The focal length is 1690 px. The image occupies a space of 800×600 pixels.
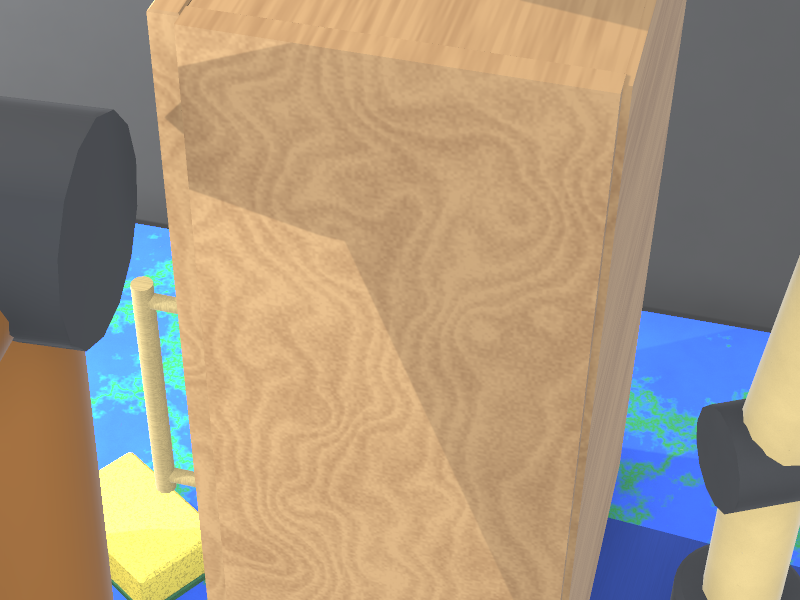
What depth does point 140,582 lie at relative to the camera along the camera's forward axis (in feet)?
3.386

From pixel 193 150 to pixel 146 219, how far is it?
0.684 metres

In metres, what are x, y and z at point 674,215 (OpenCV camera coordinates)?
(0.201, -0.062, 1.233)

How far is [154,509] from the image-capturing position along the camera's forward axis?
1073 mm

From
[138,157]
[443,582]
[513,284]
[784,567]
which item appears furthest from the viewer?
[138,157]

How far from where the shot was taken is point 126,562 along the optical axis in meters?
1.041

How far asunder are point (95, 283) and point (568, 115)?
0.195 metres

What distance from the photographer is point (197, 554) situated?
105.7 cm

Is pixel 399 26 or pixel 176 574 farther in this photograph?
pixel 176 574

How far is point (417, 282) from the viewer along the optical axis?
710 mm

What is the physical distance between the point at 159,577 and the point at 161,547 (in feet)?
0.065

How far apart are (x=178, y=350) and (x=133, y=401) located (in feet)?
0.194

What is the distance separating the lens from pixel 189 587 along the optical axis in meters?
1.069

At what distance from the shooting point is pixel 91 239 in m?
0.647

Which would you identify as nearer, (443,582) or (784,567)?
(443,582)

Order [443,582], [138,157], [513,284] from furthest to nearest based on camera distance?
[138,157] > [443,582] > [513,284]

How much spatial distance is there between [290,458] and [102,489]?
12.47 inches

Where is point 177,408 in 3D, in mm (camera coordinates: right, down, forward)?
(-157, 77, 1192)

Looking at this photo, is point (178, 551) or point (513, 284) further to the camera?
point (178, 551)

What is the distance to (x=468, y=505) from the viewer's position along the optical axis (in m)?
0.794

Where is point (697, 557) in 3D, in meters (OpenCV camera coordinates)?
(0.185, 0.160, 1.050)

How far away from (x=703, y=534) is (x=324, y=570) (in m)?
0.350

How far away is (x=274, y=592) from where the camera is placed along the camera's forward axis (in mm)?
877
